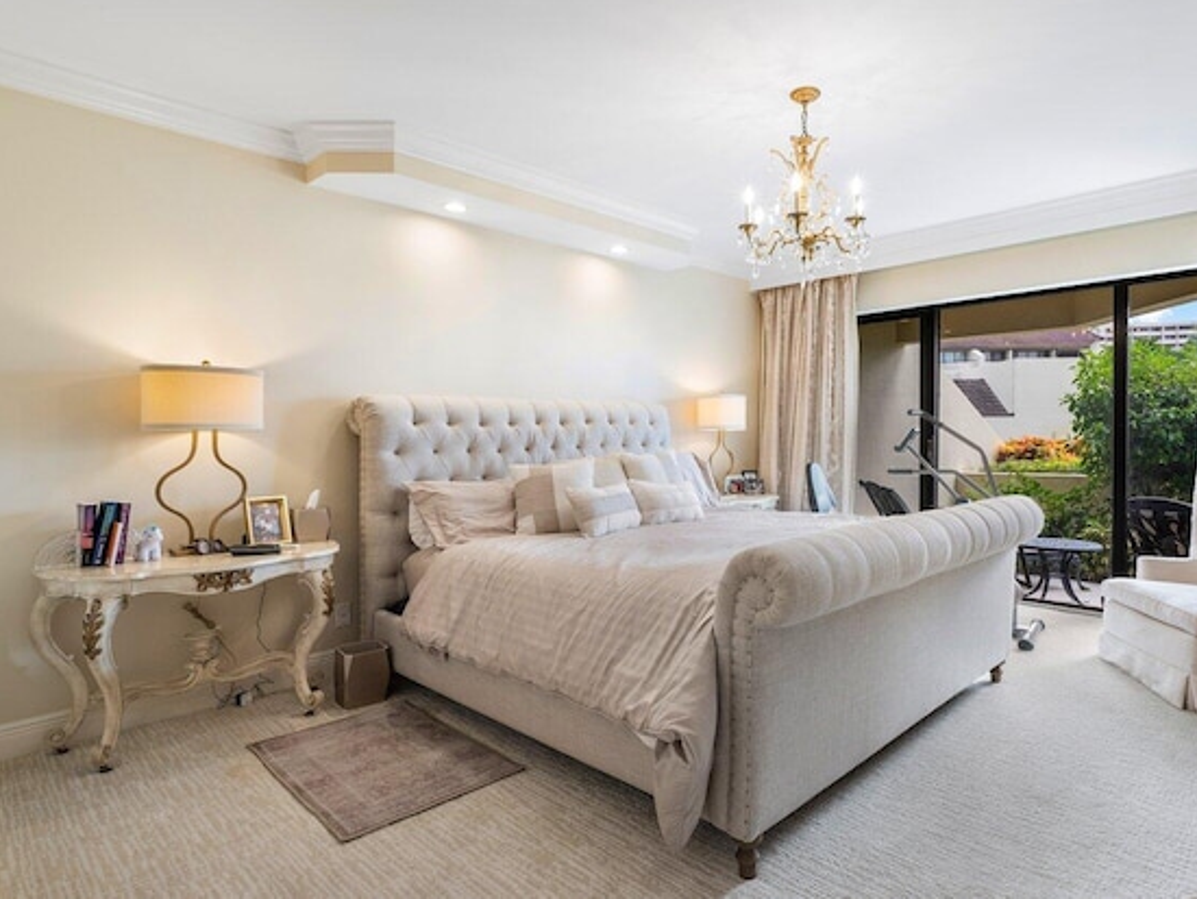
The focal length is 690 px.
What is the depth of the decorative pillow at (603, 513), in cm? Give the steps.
Opposite edges: (573, 516), (635, 500)
True size ~ 32.0 cm
Size in the image = sqrt((635 - 573)**2 + (516 - 500)**2) = 64 px
Distance from the camera = focal length * true size / size in the image = 690 * 32.0 / 64 = 345.0 cm
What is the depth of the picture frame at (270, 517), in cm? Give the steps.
Opposite edges: (267, 496), (267, 544)
True size ~ 21.8 cm
Size in the image = 544 - 496 = 48 px
Distance from the camera = focal length * true size / size in the image = 690 * 21.8 / 48 = 313.4 cm
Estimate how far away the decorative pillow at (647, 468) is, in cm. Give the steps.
Opposite edges: (622, 465), (677, 468)
True size ~ 32.0 cm
Size in the image = sqrt((677 - 622)**2 + (468 - 465)**2) = 55 px
Distance from the camera = focal length * true size / size in the image = 690 * 32.0 / 55 = 401.5 cm
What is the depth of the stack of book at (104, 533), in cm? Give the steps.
Opposite edges: (105, 501), (105, 566)
True size ~ 24.9 cm
Size in the image = 566 - 501 = 65 px
Distance from the camera = focal length * true size / size in the image = 690 * 24.9 / 65 = 264.3 cm
